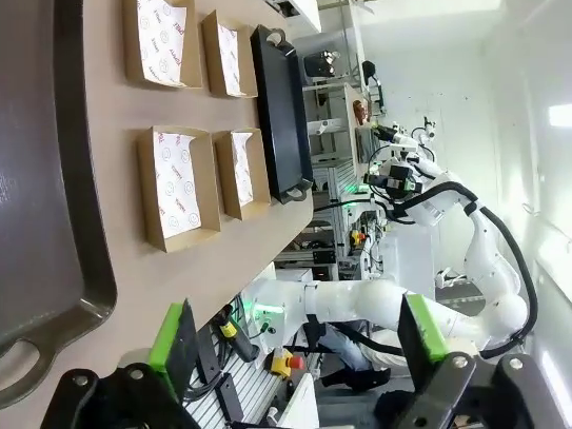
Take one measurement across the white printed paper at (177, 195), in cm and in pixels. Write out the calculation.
Real span ≈ 12.9 cm
Edge pixels: (172, 134), (181, 232)
Apparent span = √((181 − 172)² + (232 − 134)²) = 98 px
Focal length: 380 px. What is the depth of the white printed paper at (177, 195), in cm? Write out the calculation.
Distance = focal length × real span ÷ apparent span = 380 × 12.9 ÷ 98 = 50.0 cm
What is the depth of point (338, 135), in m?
2.724
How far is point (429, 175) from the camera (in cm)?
98.9
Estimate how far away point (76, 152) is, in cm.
30.6
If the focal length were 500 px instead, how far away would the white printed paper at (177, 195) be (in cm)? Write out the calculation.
Distance = focal length × real span ÷ apparent span = 500 × 12.9 ÷ 98 = 65.8 cm
